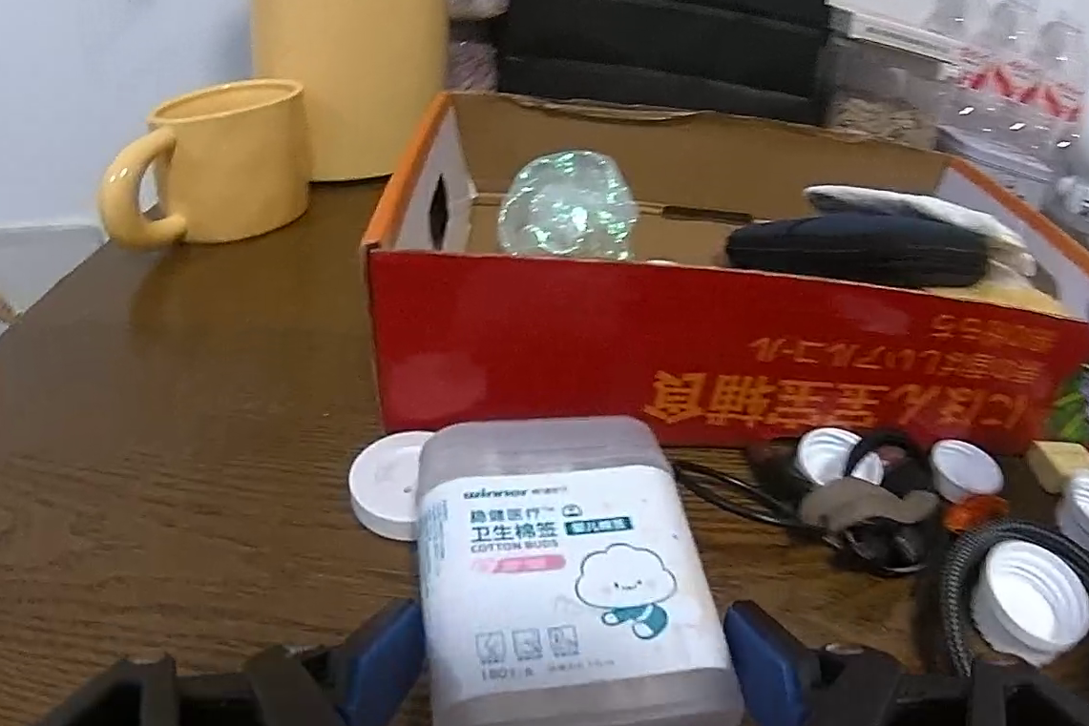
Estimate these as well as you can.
Question: Which has more distance from the camera: the white label seen at (x=550, y=577) or the yellow mug? Reply in plain English.
Answer: The yellow mug, I'd say.

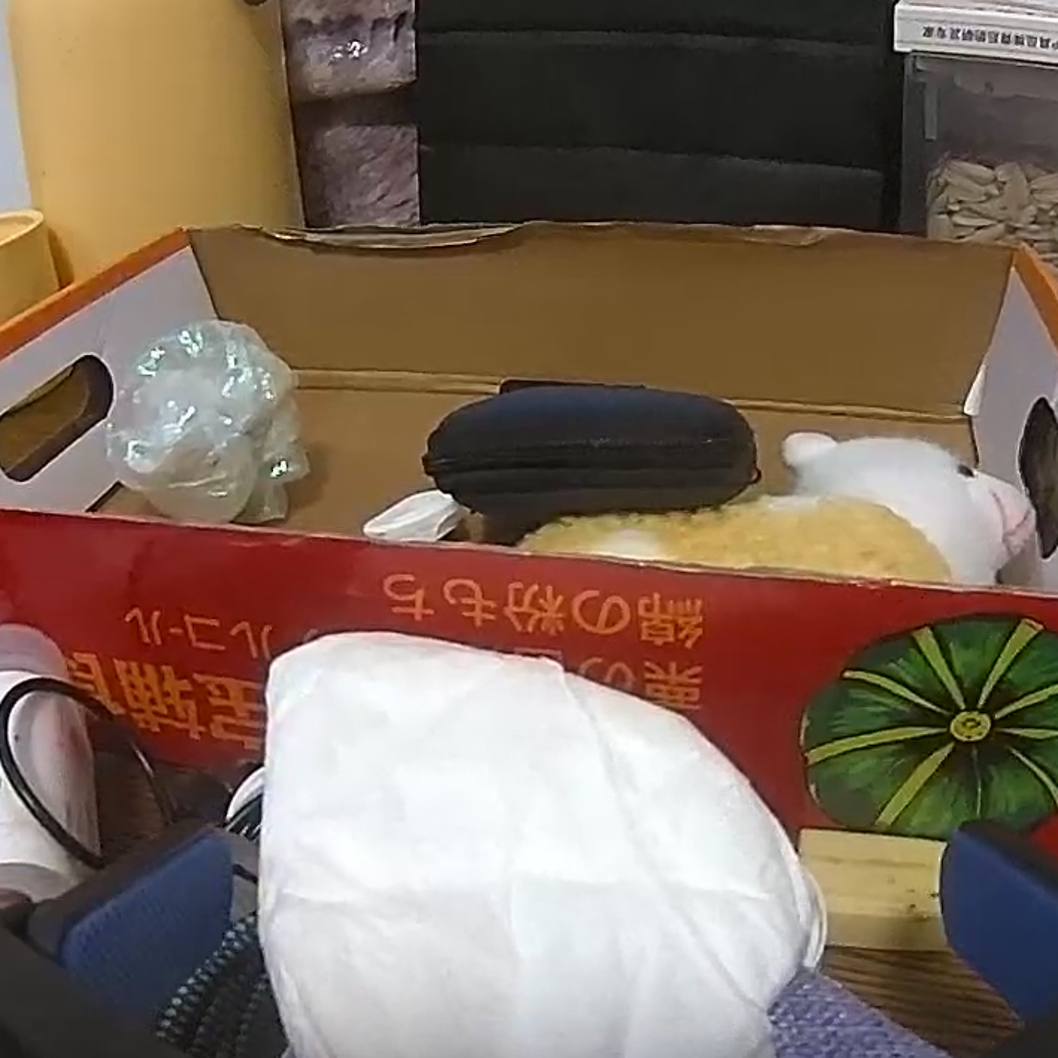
Question: Which has more distance from the camera: the black pouch seen at (x=537, y=452) or the white soft packet seen at (x=530, y=911)? Reply in plain English.
Answer: The black pouch, I'd say.

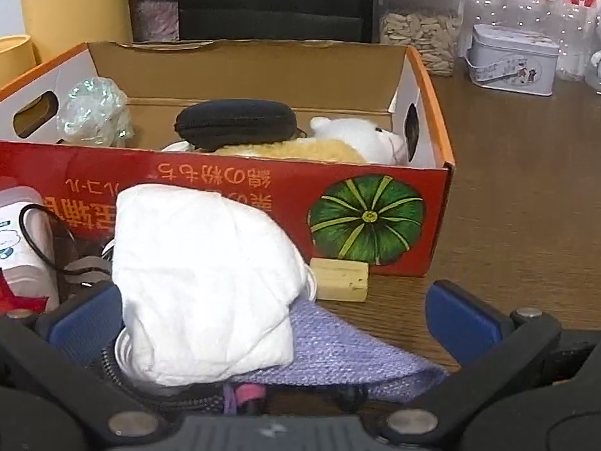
Question: Which has more distance from the camera: the purple cloth or the black pouch seen at (x=211, y=125)? Reply in plain English.
Answer: The black pouch, I'd say.

